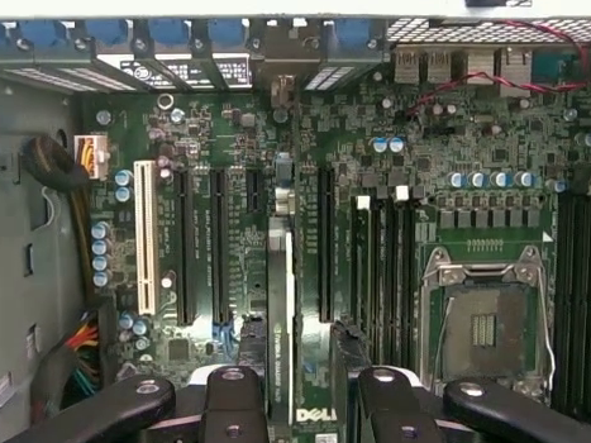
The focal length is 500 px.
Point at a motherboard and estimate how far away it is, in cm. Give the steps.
Position in the image: (382, 208)
Endpoints: (105, 296), (558, 246)
Span in the image = √((558 − 105)² + (296 − 246)²) = 456 px
Real span ≈ 26.9 cm
Depth = focal length × real span ÷ span in the image = 500 × 26.9 ÷ 456 = 29.5 cm
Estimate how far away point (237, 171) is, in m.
0.287
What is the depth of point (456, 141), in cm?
28.9
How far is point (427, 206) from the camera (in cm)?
29.1
